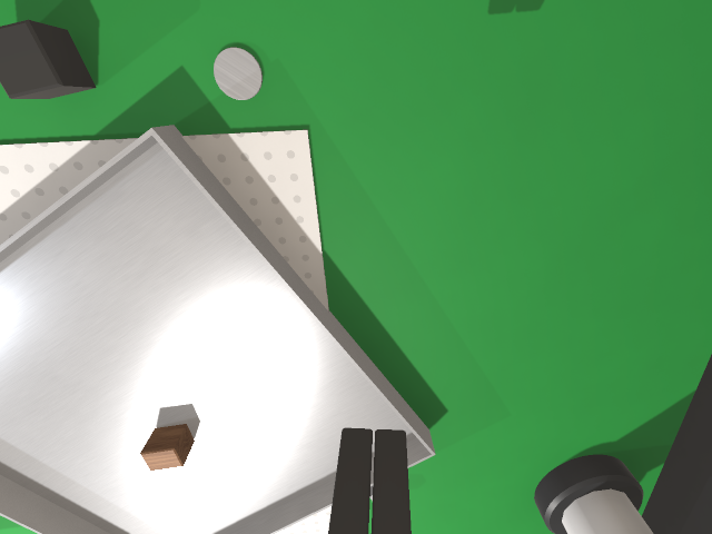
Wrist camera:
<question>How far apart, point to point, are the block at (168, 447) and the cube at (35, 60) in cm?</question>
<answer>It's about 22.5 centimetres.</answer>
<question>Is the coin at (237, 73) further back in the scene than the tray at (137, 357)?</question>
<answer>Nope</answer>
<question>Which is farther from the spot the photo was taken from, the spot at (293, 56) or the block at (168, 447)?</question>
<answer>The block at (168, 447) lies farther out.</answer>
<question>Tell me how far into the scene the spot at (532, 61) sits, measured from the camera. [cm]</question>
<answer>Approximately 17.2 centimetres.</answer>
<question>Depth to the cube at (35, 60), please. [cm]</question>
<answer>It's about 15.0 centimetres away.</answer>
